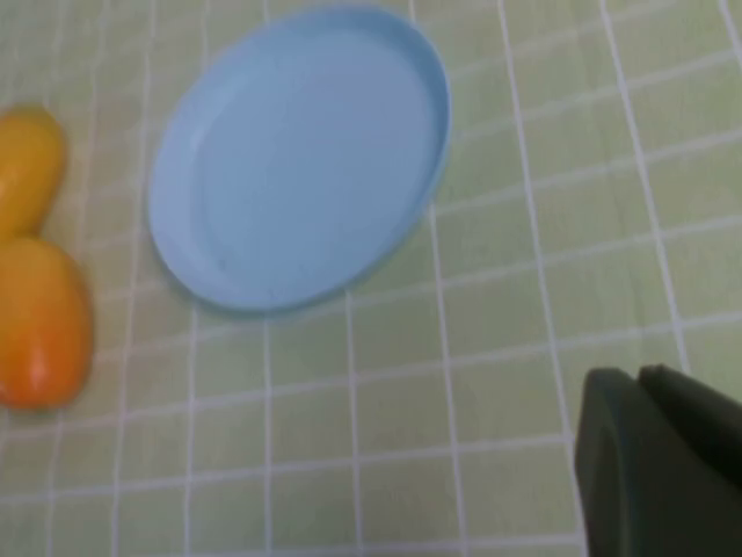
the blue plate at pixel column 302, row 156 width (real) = 7.7 inches.
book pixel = Not visible.
